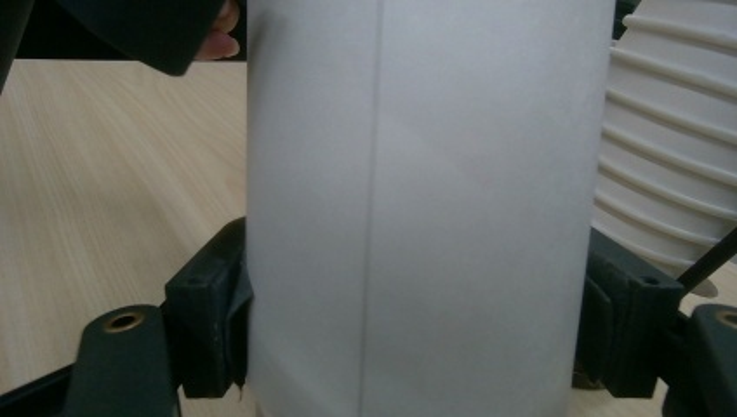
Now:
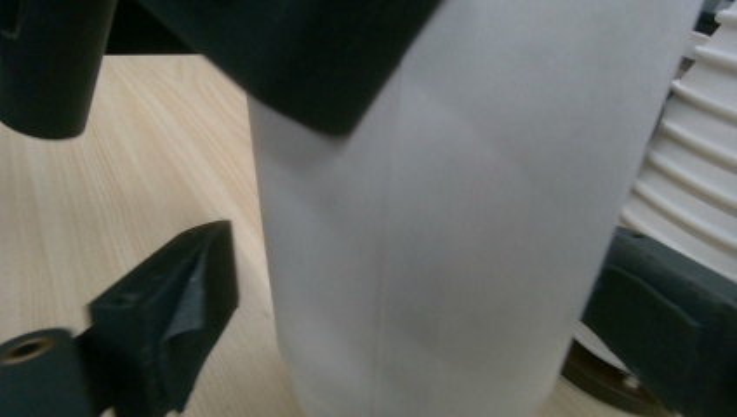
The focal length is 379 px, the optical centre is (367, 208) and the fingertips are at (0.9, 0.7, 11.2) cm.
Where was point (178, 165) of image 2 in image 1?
[135, 167]
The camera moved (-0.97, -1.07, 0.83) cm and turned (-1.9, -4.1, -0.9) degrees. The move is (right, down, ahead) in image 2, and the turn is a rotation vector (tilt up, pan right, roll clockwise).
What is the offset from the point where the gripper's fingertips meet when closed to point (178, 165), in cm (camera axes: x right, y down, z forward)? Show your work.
Same point in image 1: (135, 167)
Lens distortion: small, but there's too little parallax to triangulate reliably
Depth ≈ 27.1 cm
Right of the camera = (x - centre x) * depth / focal length = (178 - 367) * 27.1 / 379 = -13.5 cm
Down from the camera = (y - centre y) * depth / focal length = (165 - 208) * 27.1 / 379 = -3.1 cm
Offset = (right, down, depth) - fingertips = (-13.5, -3.1, 27.1) - (0.9, 0.7, 11.2) = (-14.4, -3.8, 15.9) cm
Between the fingers? no
